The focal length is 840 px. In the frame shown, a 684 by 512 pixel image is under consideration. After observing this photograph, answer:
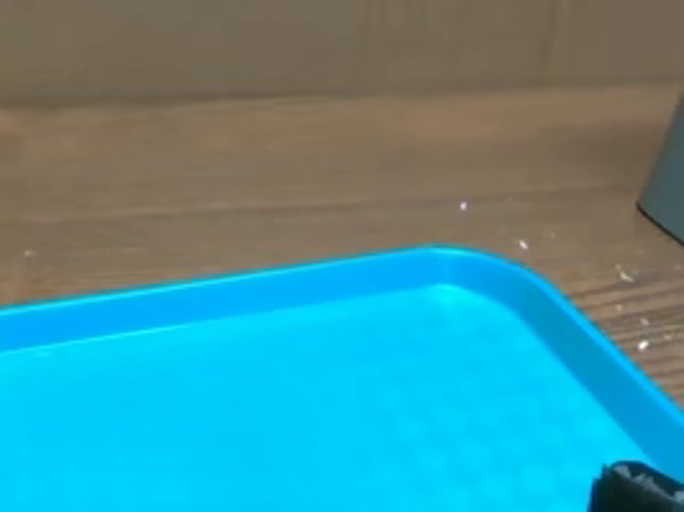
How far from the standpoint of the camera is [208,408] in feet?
1.11

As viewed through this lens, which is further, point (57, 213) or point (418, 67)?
point (418, 67)

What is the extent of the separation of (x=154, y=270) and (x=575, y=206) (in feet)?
0.82

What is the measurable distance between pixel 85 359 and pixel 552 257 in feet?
0.82

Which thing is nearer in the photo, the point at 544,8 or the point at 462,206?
the point at 462,206

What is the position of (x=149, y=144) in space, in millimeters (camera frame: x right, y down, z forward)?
(-126, -73, 533)

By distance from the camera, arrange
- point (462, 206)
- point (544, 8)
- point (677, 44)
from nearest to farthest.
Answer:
point (462, 206), point (544, 8), point (677, 44)

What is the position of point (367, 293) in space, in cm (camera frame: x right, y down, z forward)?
(1.1, 1.8, 41.3)

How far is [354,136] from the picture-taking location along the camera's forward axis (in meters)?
0.57

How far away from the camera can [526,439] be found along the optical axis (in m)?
0.35

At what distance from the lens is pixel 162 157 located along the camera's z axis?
1.708 feet

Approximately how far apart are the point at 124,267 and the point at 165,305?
5.3 cm

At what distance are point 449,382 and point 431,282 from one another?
0.225 feet

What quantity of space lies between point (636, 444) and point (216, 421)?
163 millimetres

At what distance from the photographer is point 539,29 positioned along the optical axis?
650mm

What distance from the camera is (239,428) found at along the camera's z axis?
331 millimetres

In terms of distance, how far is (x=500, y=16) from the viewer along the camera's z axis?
63.7 centimetres

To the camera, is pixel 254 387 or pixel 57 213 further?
pixel 57 213

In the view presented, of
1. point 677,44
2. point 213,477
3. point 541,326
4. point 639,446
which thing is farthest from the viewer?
point 677,44

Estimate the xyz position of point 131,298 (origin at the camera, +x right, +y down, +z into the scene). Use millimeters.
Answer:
(-96, 19, 372)

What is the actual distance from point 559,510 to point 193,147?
0.32 metres

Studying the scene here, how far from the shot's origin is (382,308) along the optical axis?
1.331 ft

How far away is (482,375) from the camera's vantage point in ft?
1.22
